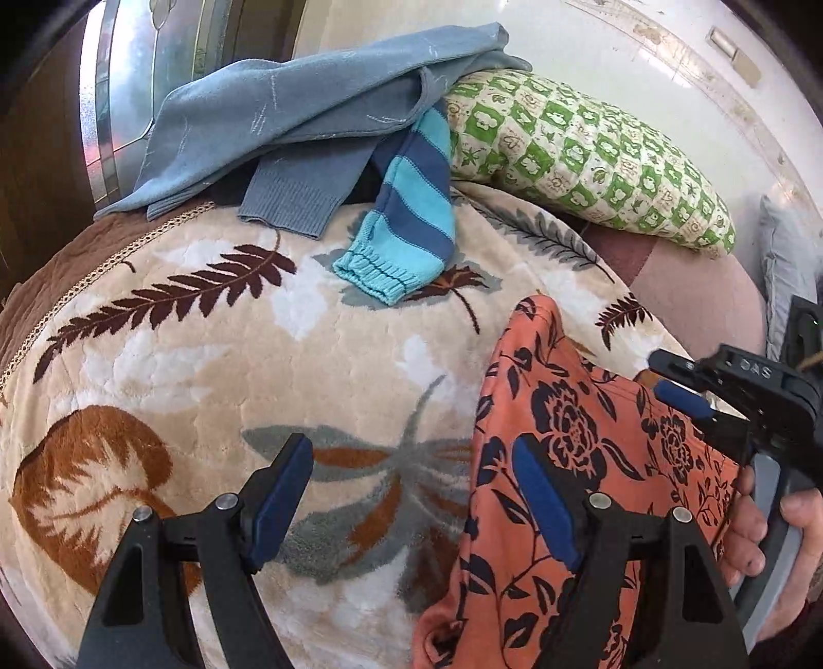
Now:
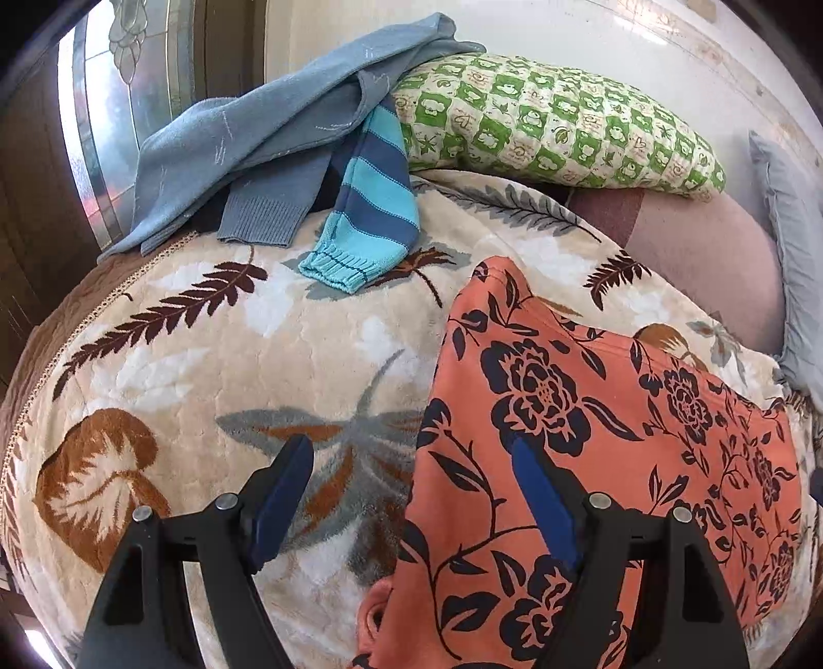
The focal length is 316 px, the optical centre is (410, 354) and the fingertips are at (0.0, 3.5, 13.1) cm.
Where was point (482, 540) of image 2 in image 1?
[527, 567]
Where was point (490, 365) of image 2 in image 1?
[537, 406]
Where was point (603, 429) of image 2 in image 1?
[616, 468]
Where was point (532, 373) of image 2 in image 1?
[567, 414]
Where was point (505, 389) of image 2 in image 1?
[547, 429]
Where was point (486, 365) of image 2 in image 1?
[535, 405]
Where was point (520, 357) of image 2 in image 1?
[560, 399]
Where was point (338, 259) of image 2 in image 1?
[376, 264]
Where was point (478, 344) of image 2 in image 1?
[529, 384]
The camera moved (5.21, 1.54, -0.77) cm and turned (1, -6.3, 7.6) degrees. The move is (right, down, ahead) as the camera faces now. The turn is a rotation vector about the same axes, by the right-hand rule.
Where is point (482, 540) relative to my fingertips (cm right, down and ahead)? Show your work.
Match in image 1: (527, 567)
Lens distortion: too large to triangulate
Depth by eye ≈ 12.4 cm
Right of the camera ≈ 3.3 cm
Down from the camera ≈ 8.5 cm
From the fingertips = (right, down, depth) - fingertips = (3.3, 8.5, 12.4) - (0.0, 3.5, 13.1) = (3.3, 5.0, -0.7) cm
Between the fingers? no
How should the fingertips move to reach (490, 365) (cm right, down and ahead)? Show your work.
Match in image 1: (537, 406)
Lens distortion: too large to triangulate
Depth by eye ≈ 16.9 cm
Right of the camera = (x - centre x) · depth / focal length = (490 - 410) · 16.9 / 316 = 4.3 cm
Down from the camera = (y - centre y) · depth / focal length = (365 - 354) · 16.9 / 316 = 0.6 cm
From the fingertips = (right, down, depth) - fingertips = (4.3, 0.6, 16.9) - (0.0, 3.5, 13.1) = (4.3, -2.9, 3.8) cm
Between the fingers? no
